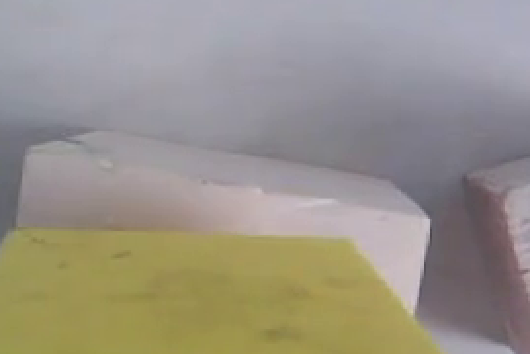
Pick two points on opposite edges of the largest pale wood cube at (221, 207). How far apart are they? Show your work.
Real span: about 7.9 cm
Opposite edges: (25, 166), (425, 250)
Apparent span = sqrt((425 - 25)^2 + (250 - 166)^2) = 409 px
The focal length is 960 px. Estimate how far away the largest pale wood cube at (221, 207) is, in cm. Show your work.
Depth = focal length * real span / apparent span = 960 * 7.9 / 409 = 18.5 cm
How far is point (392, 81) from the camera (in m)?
0.257
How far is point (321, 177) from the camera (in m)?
0.236
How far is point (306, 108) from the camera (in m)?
0.261
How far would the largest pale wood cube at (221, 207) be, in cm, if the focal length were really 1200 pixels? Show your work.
Depth = focal length * real span / apparent span = 1200 * 7.9 / 409 = 23.2 cm
